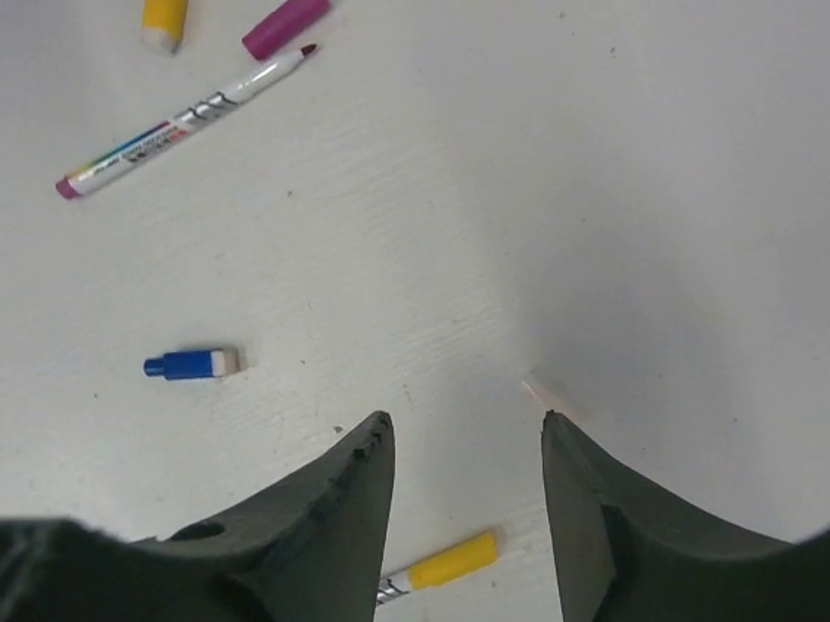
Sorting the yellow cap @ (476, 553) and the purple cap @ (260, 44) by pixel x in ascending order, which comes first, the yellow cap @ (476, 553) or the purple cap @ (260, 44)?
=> the purple cap
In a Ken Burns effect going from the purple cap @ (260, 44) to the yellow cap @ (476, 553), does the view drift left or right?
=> right
